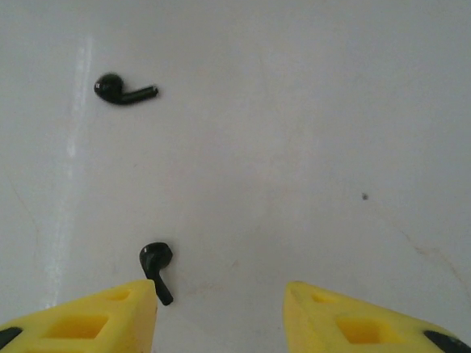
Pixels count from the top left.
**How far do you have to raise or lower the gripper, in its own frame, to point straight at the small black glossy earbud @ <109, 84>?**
up: 0.043 m

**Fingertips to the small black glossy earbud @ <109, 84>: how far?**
0.124 m

